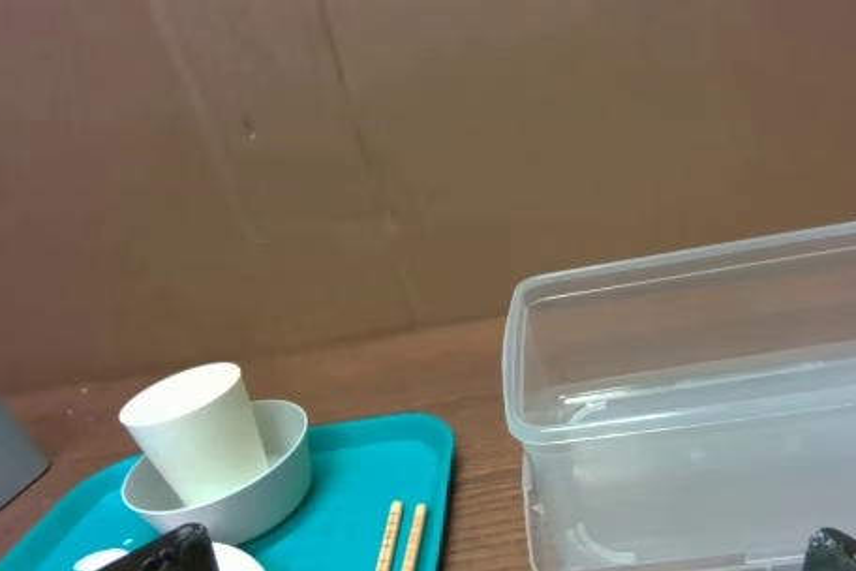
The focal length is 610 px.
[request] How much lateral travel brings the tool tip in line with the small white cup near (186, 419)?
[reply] left by 19.5 cm
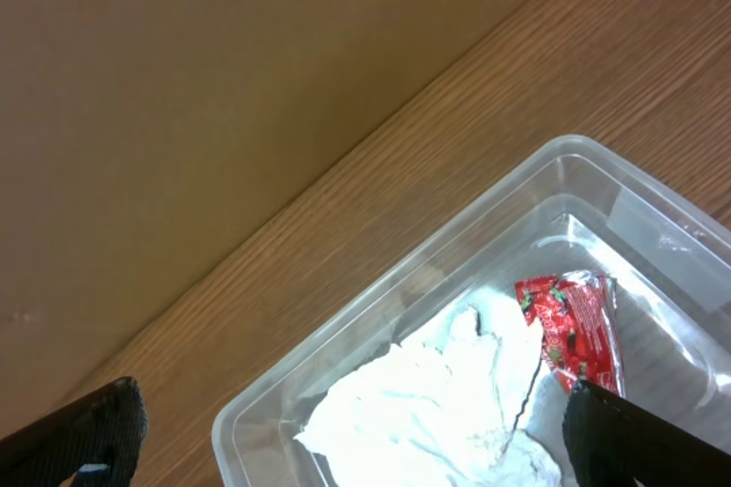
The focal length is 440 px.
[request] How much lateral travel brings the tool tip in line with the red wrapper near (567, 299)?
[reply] right by 15.1 cm
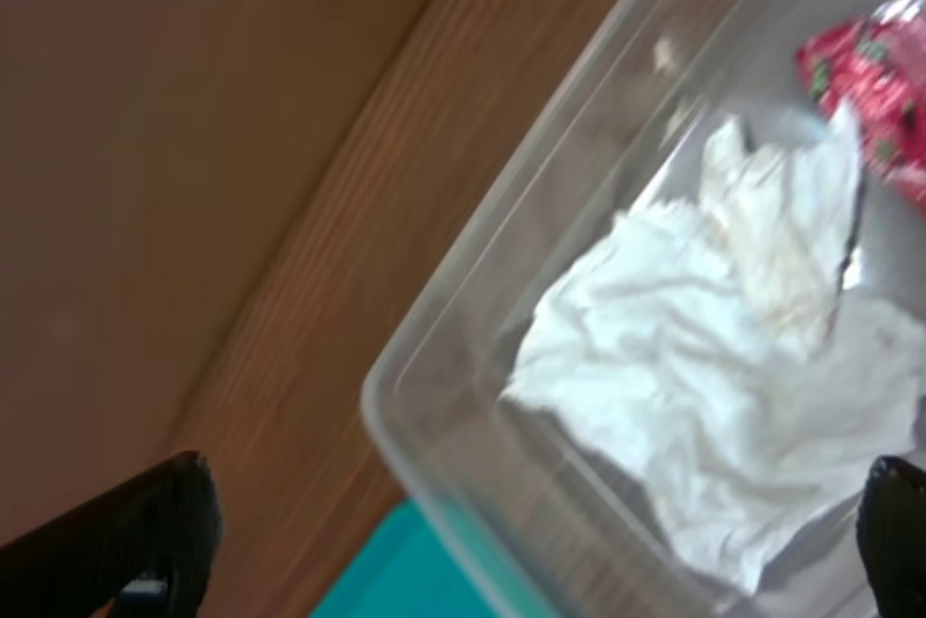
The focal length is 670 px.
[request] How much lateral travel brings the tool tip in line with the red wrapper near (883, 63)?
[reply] right by 14.1 cm
